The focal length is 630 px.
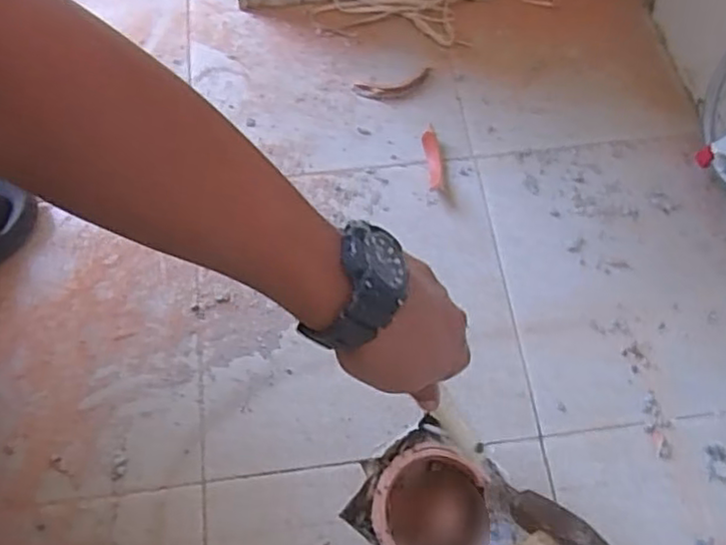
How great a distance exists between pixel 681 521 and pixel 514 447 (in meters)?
0.152

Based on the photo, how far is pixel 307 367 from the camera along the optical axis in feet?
1.955

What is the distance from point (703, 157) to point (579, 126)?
0.436ft

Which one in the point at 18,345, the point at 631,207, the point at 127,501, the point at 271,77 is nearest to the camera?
the point at 127,501

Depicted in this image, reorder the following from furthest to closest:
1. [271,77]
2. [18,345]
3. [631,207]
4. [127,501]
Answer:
[271,77]
[631,207]
[18,345]
[127,501]

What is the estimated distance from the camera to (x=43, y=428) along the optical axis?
0.567 m

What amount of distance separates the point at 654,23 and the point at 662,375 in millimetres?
472

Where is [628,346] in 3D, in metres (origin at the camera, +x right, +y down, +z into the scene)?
(0.256, 0.071, 0.610)

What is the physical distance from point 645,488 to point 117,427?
471 mm

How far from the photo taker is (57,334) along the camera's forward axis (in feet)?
1.992

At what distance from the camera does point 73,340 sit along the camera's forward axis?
0.602 meters

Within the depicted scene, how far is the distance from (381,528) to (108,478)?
0.241 m

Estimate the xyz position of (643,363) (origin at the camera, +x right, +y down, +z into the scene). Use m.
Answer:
(0.267, 0.086, 0.604)

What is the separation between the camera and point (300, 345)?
604 millimetres

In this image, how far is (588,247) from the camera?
65.3 cm

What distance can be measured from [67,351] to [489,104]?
521 millimetres

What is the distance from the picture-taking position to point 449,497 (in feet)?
1.943

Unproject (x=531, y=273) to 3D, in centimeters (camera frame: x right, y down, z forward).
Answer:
(17.0, 0.0, 63.9)

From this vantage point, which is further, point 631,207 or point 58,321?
point 631,207

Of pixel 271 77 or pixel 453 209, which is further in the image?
pixel 271 77

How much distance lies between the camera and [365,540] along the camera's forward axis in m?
0.535

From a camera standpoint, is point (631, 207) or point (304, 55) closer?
point (631, 207)

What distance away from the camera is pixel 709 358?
61.0 cm
